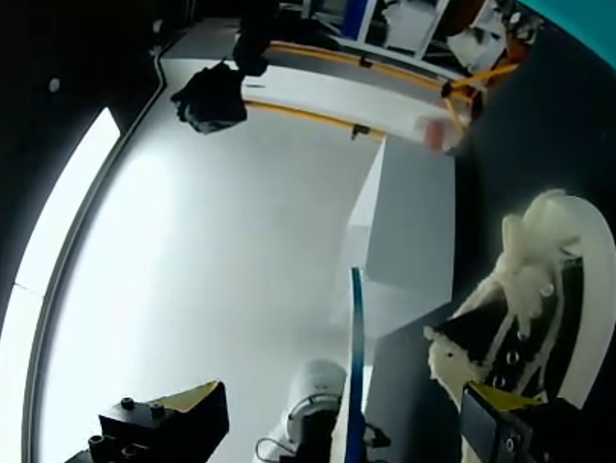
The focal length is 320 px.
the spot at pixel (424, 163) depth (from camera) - 0.54 m
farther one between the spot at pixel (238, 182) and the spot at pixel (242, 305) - The spot at pixel (238, 182)
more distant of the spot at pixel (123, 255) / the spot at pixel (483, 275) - The spot at pixel (123, 255)
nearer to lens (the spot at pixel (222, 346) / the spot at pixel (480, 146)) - The spot at pixel (480, 146)
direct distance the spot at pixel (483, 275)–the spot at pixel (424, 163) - 0.25 m
